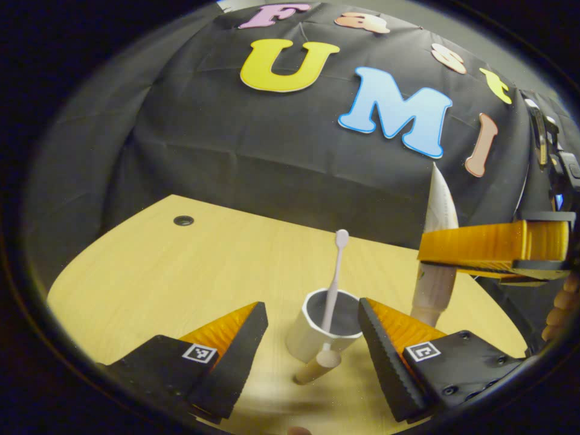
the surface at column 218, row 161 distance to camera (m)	0.595
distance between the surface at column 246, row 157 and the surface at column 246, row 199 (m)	0.160
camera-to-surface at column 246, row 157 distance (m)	0.583
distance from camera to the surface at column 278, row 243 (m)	0.537
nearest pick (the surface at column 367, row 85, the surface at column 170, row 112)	surface at column 367, row 85
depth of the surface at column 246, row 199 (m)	0.647
